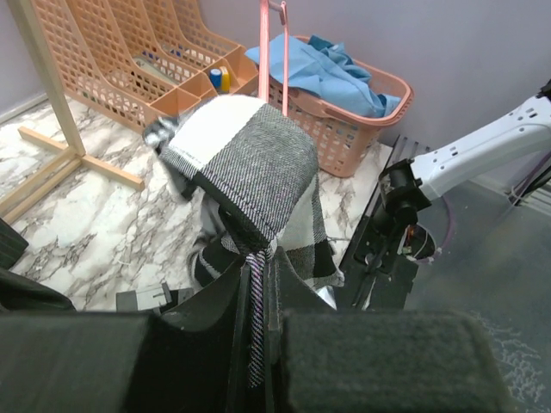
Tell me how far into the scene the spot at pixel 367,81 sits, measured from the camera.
68.4 centimeters
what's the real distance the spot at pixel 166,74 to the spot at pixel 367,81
45.1 centimeters
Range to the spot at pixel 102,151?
66.4 centimeters
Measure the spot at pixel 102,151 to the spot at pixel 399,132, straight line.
68.0 centimeters
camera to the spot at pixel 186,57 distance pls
84.3 centimeters
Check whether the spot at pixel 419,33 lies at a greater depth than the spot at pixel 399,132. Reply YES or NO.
NO
